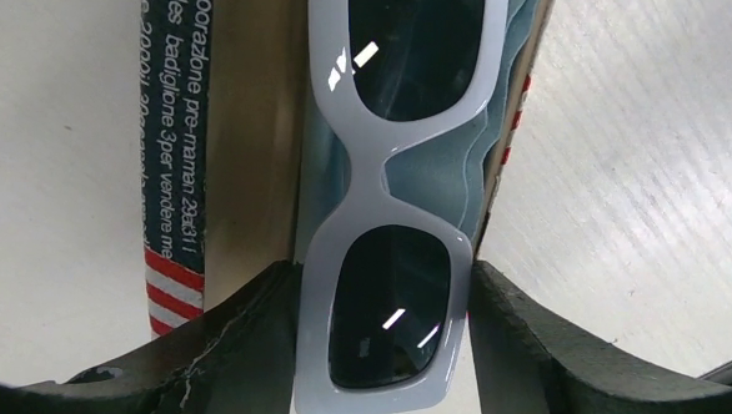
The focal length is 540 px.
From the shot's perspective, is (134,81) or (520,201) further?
(520,201)

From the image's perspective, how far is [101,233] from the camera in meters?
0.189

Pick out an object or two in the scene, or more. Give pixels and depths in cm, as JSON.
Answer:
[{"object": "open printed case", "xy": [178, 90], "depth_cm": 11.4}, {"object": "light blue cloth", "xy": [441, 170], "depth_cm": 13.1}, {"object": "sunglasses", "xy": [405, 104], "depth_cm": 12.3}]

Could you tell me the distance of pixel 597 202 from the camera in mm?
182

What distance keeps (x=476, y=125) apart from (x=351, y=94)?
32 millimetres

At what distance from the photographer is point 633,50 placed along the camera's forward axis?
15.5cm

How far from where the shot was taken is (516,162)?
0.174 meters

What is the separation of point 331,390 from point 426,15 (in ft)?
0.316

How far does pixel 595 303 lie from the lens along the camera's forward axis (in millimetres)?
206

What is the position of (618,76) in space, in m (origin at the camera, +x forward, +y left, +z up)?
(0.159, -0.076, 0.039)

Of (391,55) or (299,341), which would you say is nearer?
(391,55)

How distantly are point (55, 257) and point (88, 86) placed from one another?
0.068 m

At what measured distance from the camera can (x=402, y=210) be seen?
5.21 inches

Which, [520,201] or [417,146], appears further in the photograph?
[520,201]

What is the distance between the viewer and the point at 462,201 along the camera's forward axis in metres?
0.136

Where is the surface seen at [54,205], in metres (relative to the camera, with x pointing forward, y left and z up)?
(0.183, 0.103, 0.001)

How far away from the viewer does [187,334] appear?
0.093 m

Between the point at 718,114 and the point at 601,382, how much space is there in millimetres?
139
